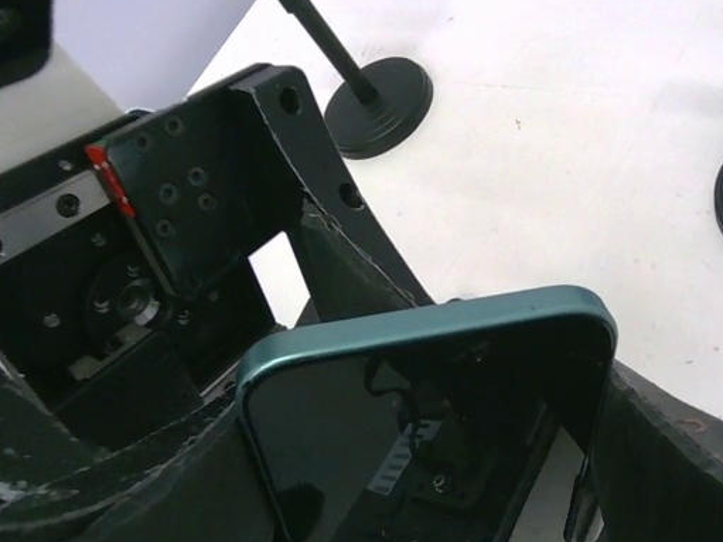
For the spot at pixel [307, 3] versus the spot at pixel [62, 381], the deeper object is the spot at pixel [307, 3].
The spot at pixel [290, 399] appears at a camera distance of four inches.
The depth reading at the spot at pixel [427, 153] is twenty-one inches.
